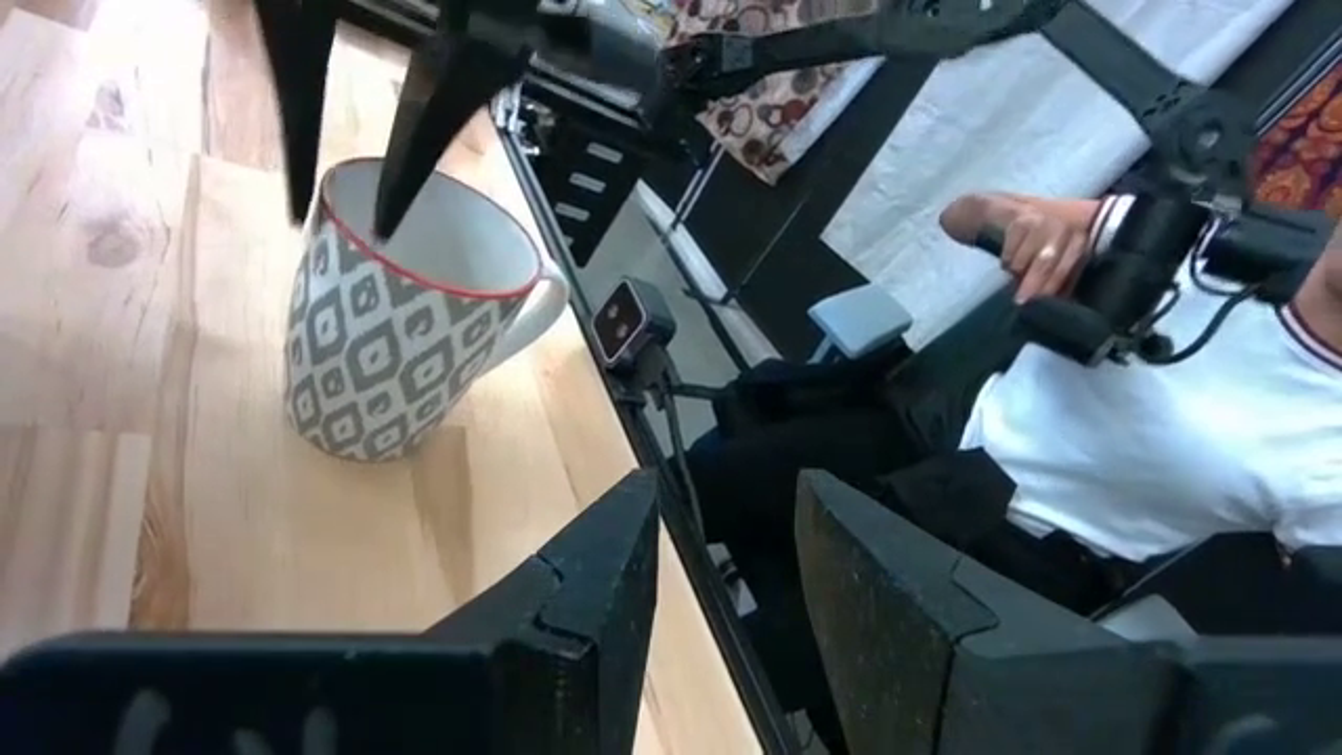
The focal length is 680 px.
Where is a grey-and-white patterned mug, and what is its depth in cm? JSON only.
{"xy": [422, 305], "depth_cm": 23.4}
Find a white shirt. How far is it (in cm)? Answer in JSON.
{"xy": [1112, 449], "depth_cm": 63.9}
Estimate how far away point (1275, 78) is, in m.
1.497
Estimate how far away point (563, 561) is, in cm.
7.3
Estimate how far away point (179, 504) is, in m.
0.238
